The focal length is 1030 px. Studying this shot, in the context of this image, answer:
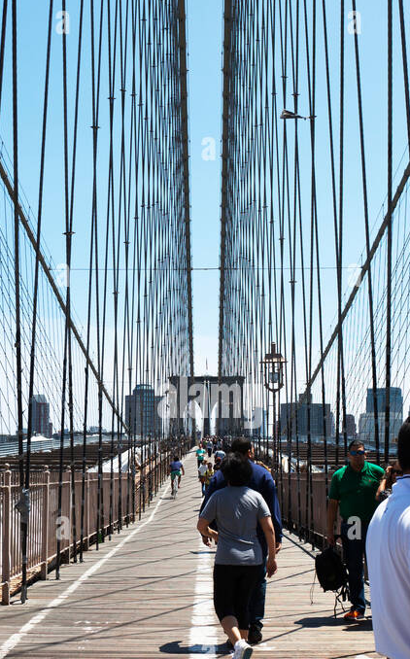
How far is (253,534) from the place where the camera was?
5479 mm

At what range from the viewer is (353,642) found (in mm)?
6137

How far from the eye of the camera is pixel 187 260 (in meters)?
68.5

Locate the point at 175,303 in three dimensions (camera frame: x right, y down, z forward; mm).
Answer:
(-1541, -1299, 54234)

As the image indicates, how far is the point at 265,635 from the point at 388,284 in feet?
14.5

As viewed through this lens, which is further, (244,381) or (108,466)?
(244,381)

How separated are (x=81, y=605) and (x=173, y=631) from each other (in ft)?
4.63

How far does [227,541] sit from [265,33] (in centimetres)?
2563

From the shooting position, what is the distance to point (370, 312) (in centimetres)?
1103

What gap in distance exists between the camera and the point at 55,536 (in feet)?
34.8

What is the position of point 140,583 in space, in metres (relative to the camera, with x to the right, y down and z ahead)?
(-0.60, 2.36, 9.42)

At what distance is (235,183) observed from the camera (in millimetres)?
52318

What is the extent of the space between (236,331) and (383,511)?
5658 centimetres

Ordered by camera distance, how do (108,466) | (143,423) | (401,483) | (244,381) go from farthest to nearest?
(244,381) → (143,423) → (108,466) → (401,483)

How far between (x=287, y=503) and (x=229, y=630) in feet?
39.0

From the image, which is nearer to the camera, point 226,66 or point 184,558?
point 184,558

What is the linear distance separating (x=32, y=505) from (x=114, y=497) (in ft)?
24.2

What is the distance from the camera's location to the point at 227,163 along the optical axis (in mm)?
59861

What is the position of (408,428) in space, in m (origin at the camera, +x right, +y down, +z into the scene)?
(0.45, 0.22, 2.28)

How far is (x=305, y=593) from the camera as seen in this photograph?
8.70 meters

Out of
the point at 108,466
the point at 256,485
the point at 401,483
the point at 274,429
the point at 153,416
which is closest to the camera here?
the point at 401,483

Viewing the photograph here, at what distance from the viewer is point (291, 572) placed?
34.1 feet

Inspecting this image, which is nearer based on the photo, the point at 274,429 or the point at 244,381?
the point at 274,429
